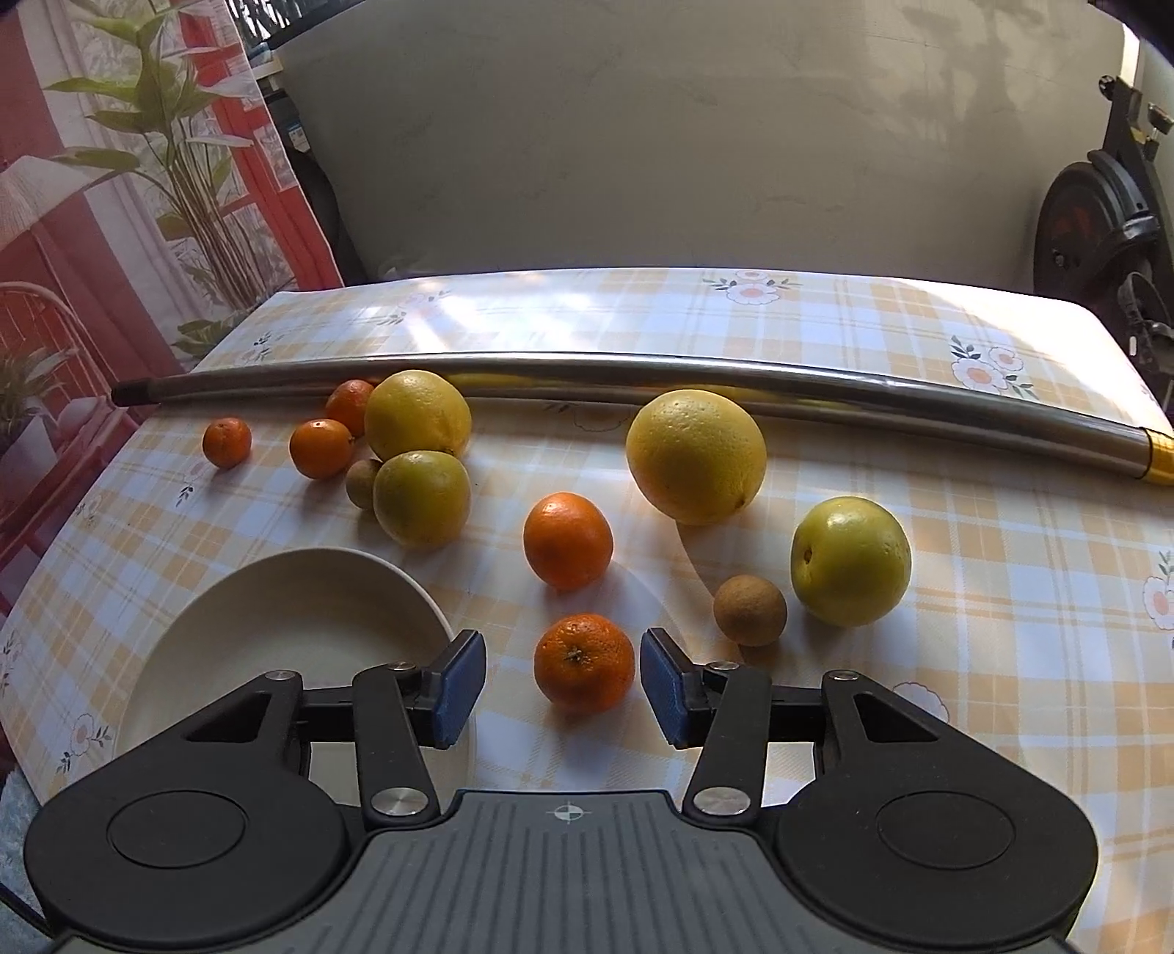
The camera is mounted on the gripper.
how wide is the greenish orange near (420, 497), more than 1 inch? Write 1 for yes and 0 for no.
1
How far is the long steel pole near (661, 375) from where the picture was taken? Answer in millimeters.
About 273 millimeters from the camera.
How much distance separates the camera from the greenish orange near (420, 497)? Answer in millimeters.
That's 236 millimeters.
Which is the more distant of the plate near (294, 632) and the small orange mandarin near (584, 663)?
The plate is farther.
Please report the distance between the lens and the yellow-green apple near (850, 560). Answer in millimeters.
Around 165 millimeters.
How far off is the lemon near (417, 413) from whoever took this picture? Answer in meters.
It's 0.264 meters away.
